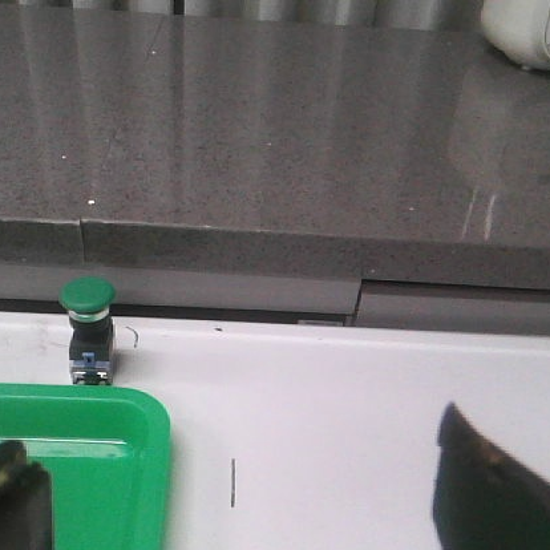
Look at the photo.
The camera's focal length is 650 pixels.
**What depth would a depth sensor at the camera report for the green button?**
Approximately 45.5 cm.

**In which direction and by how much should the end effector translate sideways to align with the green button?**
Left 10.2 cm.

